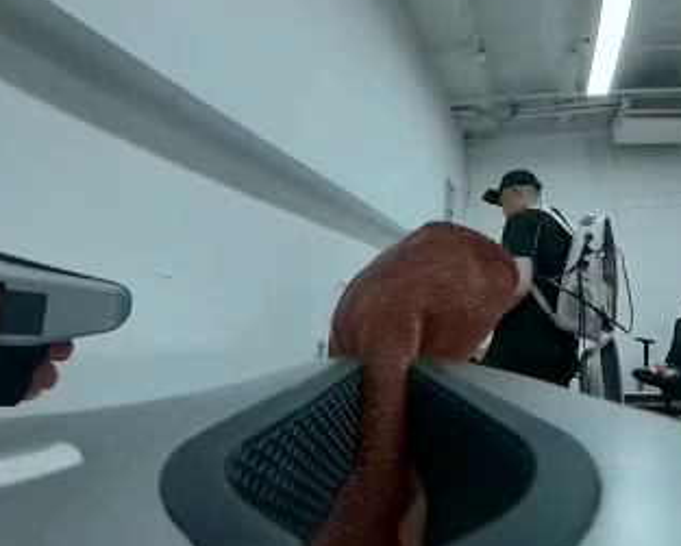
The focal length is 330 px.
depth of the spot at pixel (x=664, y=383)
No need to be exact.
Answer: 169 cm.
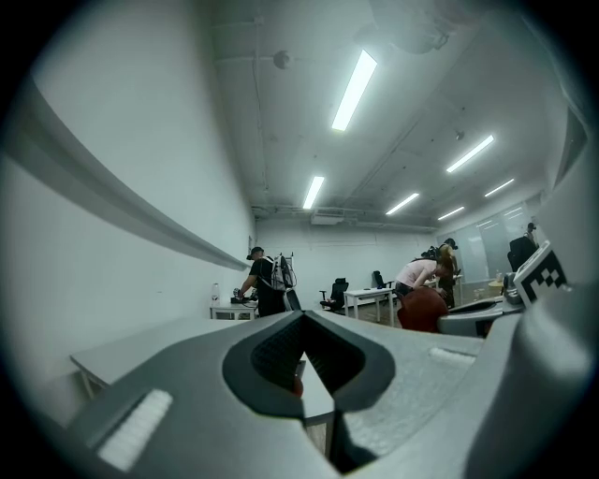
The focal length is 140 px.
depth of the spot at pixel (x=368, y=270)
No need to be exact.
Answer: 416 cm.
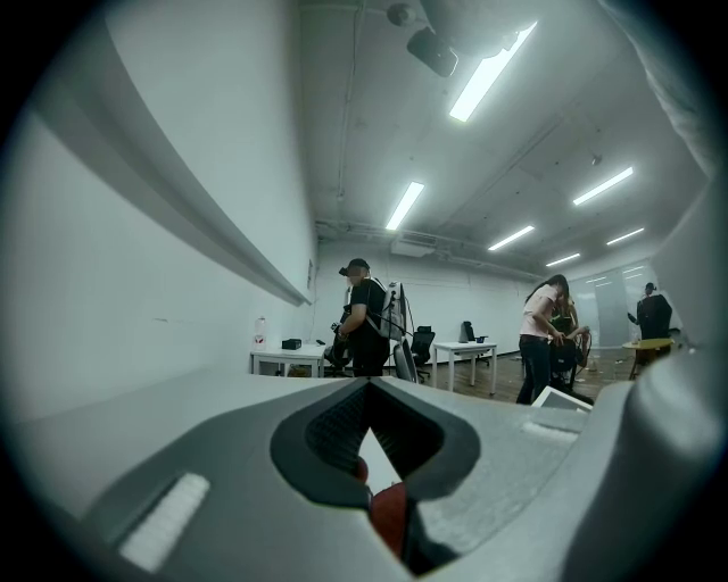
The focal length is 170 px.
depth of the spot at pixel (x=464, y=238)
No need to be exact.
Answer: 389 cm.
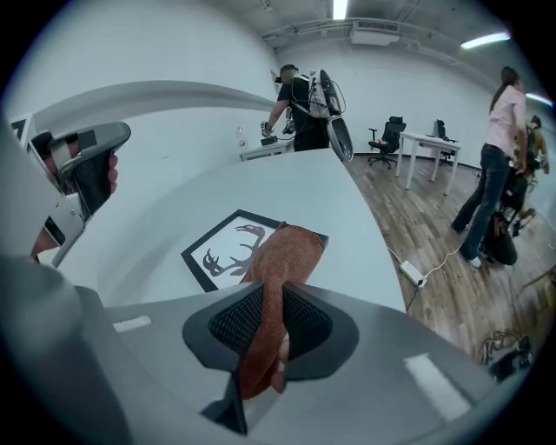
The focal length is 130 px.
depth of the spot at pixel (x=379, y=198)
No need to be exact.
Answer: 132 cm.
